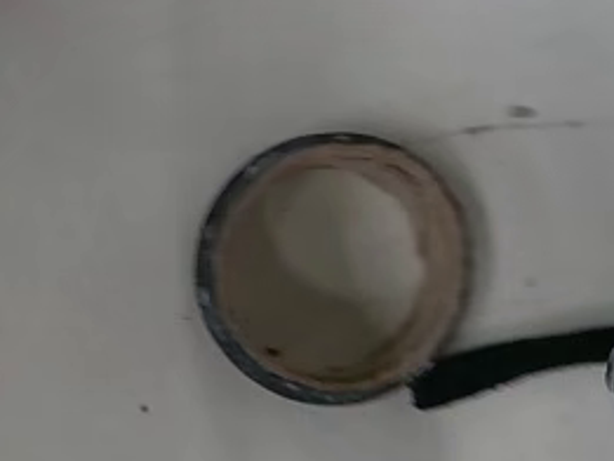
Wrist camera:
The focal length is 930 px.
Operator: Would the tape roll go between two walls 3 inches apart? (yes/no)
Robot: yes
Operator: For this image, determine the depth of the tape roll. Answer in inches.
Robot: 6.1 inches
